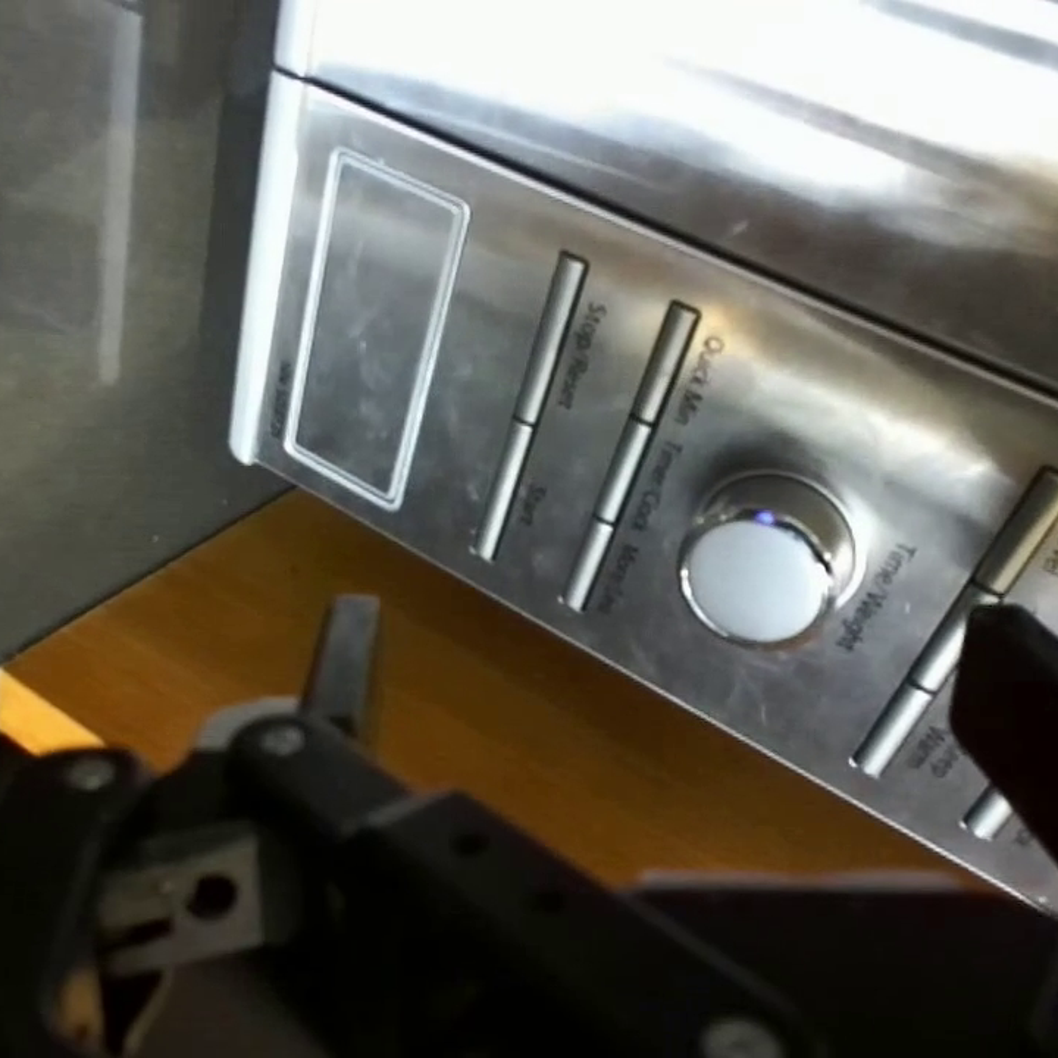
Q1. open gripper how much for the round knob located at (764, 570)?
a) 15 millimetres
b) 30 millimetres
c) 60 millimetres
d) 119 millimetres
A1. b

